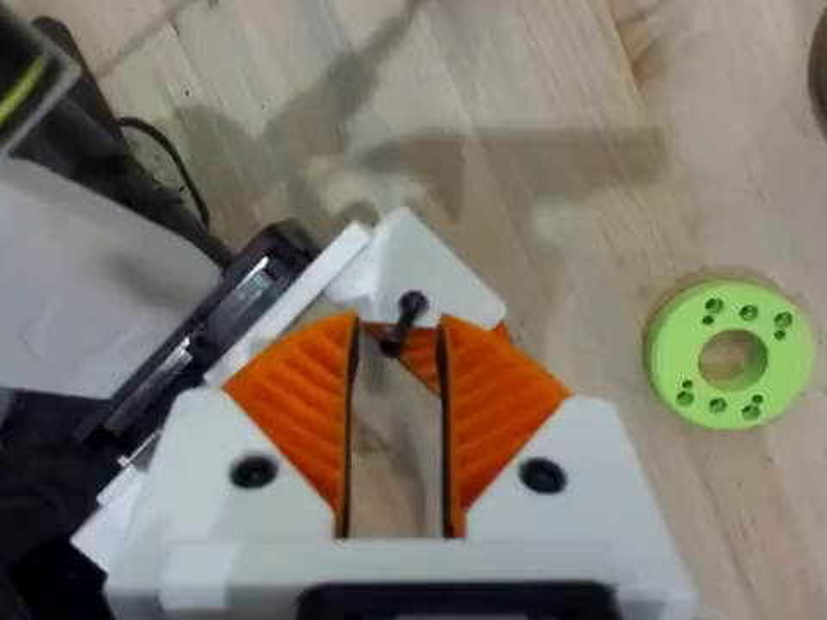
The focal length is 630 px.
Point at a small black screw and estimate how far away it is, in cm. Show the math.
Pixel: (412, 302)
Edge pixels: (384, 354), (419, 293)
Size in the image = √((419 - 384)² + (354 - 293)²) = 70 px
Actual size ≈ 2.5 cm
Distance from the camera = focal length · actual size / size in the image = 630 · 2.5 / 70 = 22.5 cm
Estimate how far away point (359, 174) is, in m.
0.379
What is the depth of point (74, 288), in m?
0.161
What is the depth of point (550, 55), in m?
0.354
